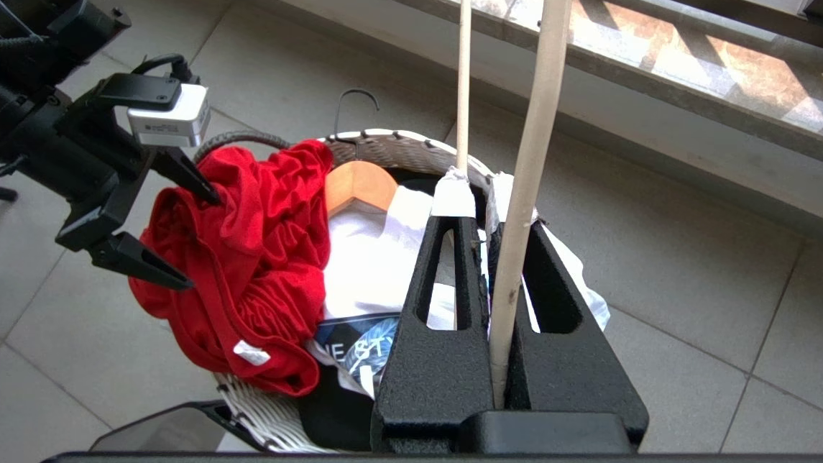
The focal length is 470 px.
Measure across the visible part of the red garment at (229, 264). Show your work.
Actual span: about 20.5 cm
Opposite edges: (221, 371), (239, 148)
Span in the image = sqrt((239 - 221)^2 + (371 - 148)^2) = 224 px
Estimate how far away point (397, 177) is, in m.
0.547
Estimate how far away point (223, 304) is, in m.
0.391
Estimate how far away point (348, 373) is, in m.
0.446
